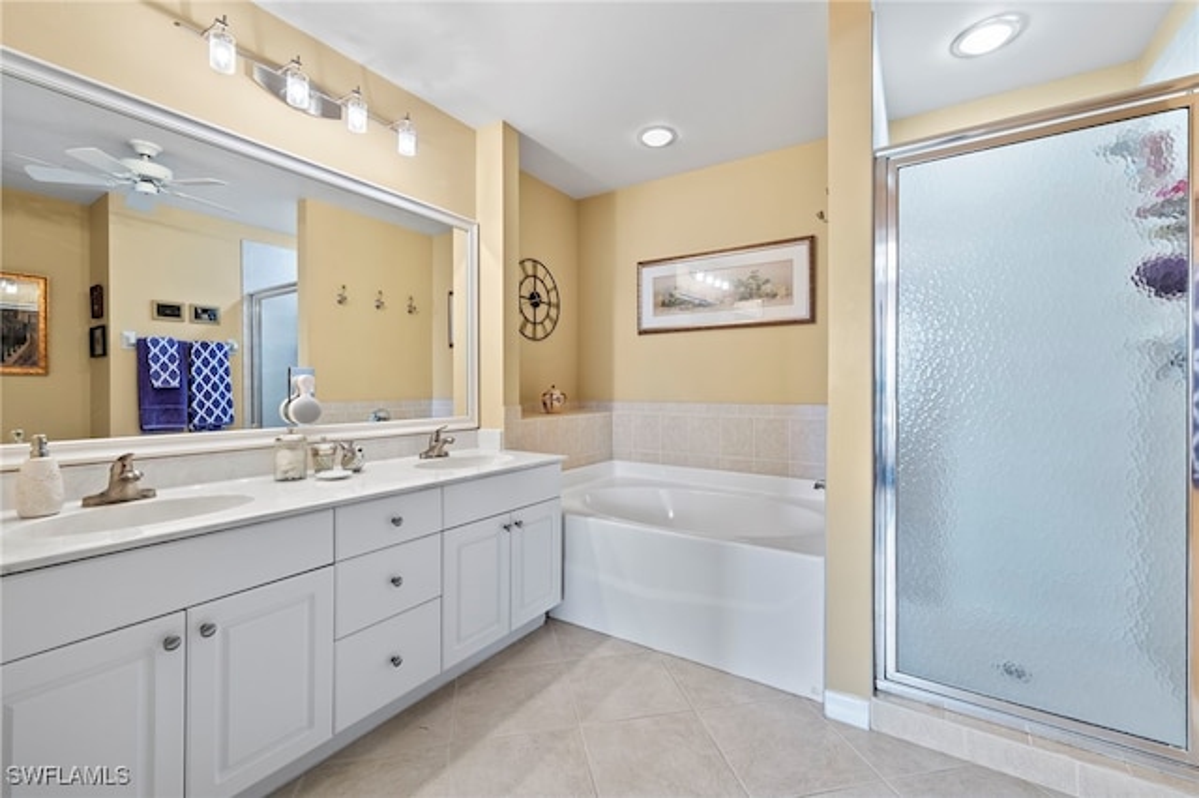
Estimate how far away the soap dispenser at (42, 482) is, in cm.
121.2
